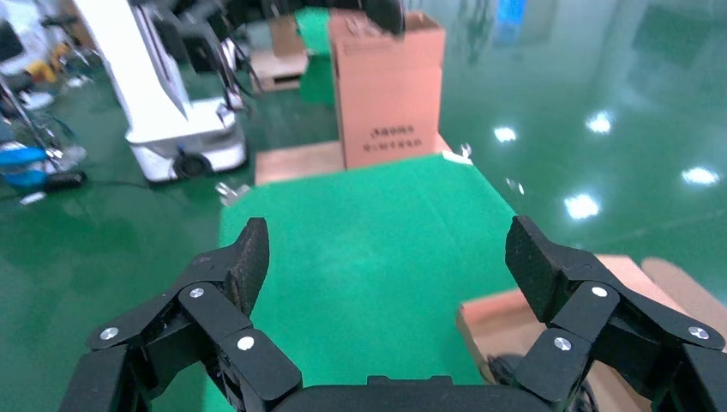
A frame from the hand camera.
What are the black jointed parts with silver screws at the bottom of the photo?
They are the fingers of a gripper.

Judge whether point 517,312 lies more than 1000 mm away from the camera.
no

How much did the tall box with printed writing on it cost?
Can't tell from the photo.

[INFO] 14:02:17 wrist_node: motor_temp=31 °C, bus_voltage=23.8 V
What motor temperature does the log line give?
31 °C

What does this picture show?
A black robot gripper is held open over a table covered with a green cloth, with cardboard boxes nearby and a shiny green floor and a white machine in the background.

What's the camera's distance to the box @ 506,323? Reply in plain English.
Along the camera's viewing axis, the box @ 506,323 is 554 mm out.

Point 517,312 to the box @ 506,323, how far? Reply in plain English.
The estimated distance from the box @ 506,323 to point 517,312 is 25 mm.

